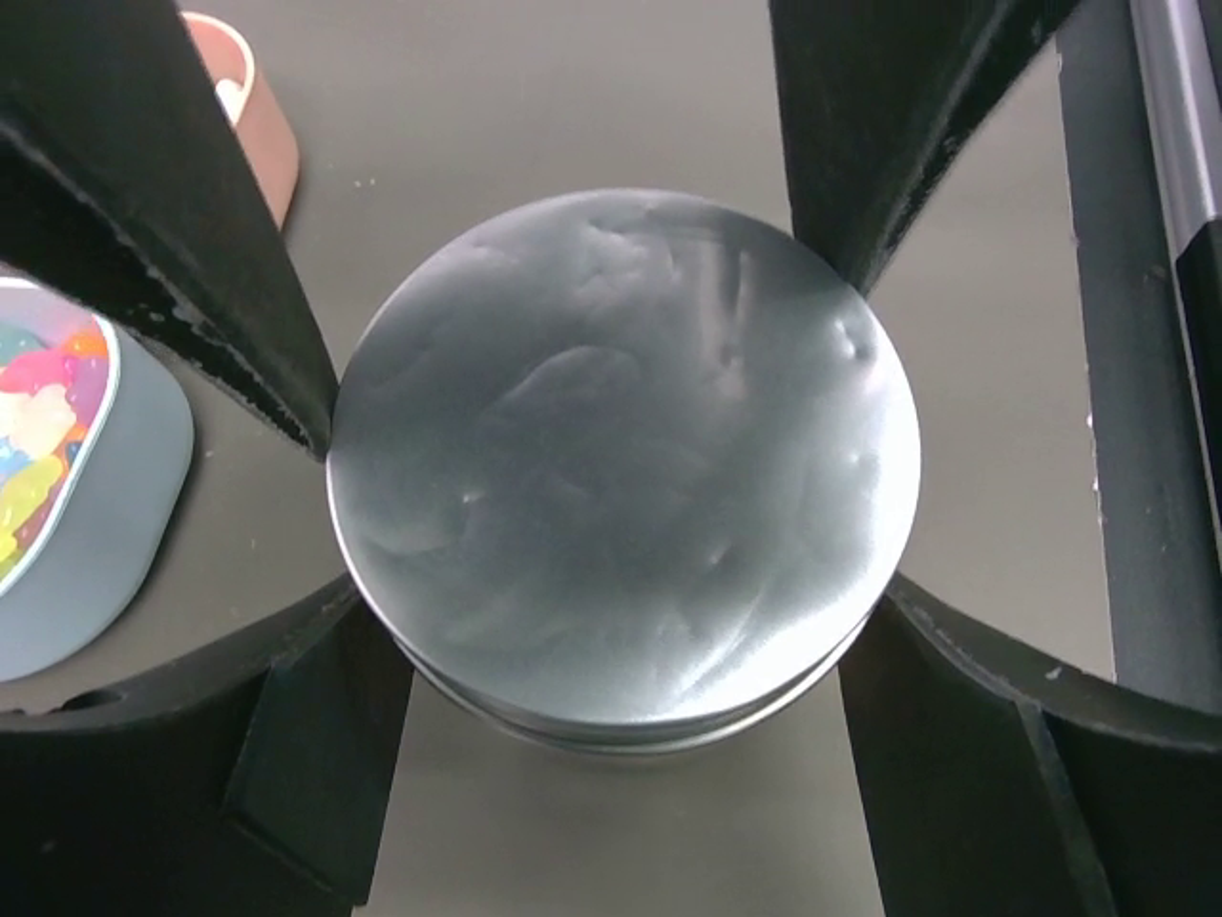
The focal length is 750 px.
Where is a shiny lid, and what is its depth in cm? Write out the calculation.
Position in the image: (621, 459)
Opposite edges: (371, 324), (871, 611)
Apparent size = √((871 - 371)² + (611 - 324)²) = 577 px
True size ≈ 8.1 cm
Distance = focal length × true size / apparent size = 750 × 8.1 / 577 = 10.5 cm
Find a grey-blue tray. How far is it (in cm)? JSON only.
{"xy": [115, 554], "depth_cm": 19.0}
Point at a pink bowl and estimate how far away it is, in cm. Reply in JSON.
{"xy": [260, 127], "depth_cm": 23.5}
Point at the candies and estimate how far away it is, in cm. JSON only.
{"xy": [29, 447], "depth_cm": 20.8}
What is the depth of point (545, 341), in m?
0.108
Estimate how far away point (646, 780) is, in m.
0.179
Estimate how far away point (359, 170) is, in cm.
26.8
